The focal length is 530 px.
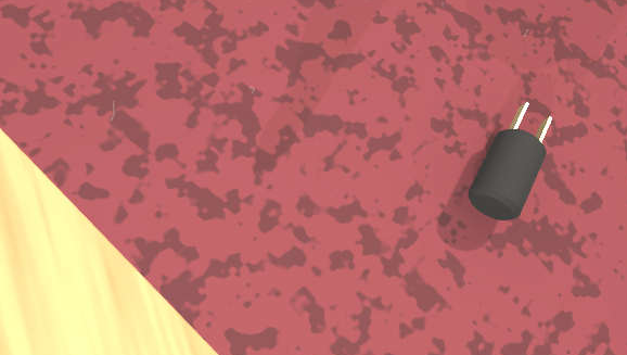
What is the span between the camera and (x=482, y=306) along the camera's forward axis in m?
0.222

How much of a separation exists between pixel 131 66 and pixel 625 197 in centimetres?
23.6

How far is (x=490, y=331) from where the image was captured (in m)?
0.220

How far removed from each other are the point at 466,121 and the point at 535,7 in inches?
3.29

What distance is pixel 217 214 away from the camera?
8.42 inches

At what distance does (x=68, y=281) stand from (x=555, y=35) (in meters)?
0.256

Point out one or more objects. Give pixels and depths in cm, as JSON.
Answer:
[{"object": "plug", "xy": [509, 170], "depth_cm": 22.0}]

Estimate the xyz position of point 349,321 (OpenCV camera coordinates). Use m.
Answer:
(0.014, 0.057, 0.211)

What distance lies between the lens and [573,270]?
23.5 cm

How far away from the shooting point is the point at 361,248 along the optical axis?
0.221 metres

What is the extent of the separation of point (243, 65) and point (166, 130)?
4.5 centimetres

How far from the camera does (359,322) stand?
211 millimetres

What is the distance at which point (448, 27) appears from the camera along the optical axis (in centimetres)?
26.3

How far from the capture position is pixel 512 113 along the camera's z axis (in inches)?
10.03

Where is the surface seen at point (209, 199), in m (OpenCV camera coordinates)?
(-0.042, 0.009, 0.215)
